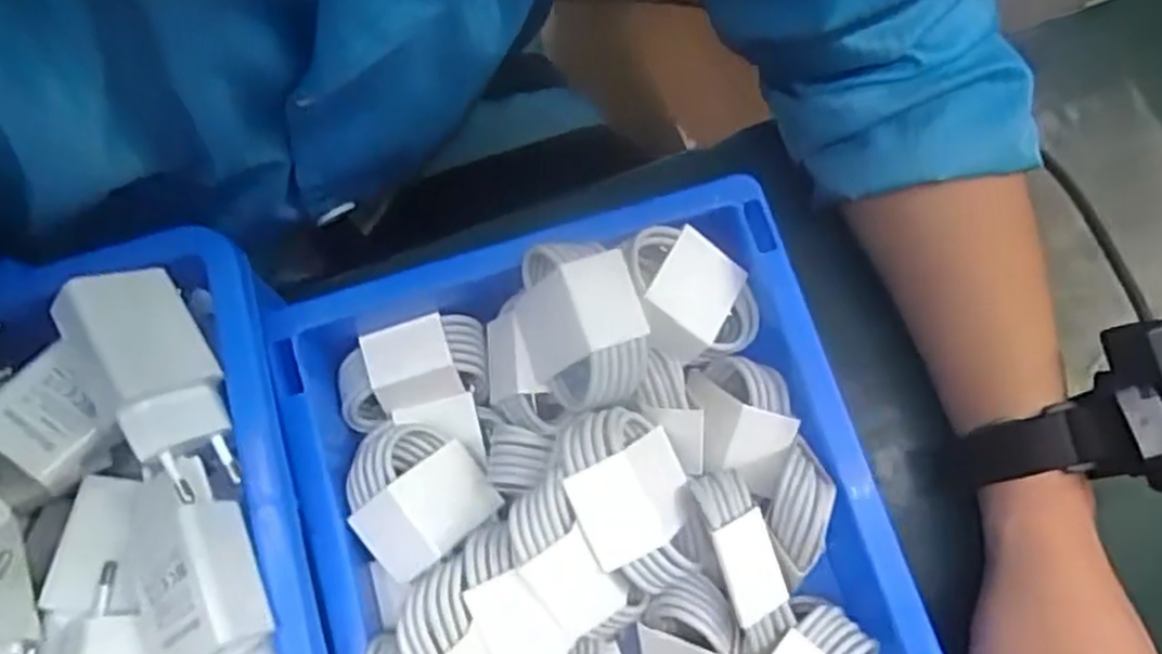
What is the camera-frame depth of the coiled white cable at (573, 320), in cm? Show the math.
Edge pixels: (561, 262), (608, 406)
Actual size across the view ≈ 5.9 cm
Size in pixels = √((608 - 561)² + (406 - 262)²) = 151 px
Focal length ≈ 820 px
Distance = focal length · actual size / size in pixels = 820 · 5.9 / 151 = 32.0 cm
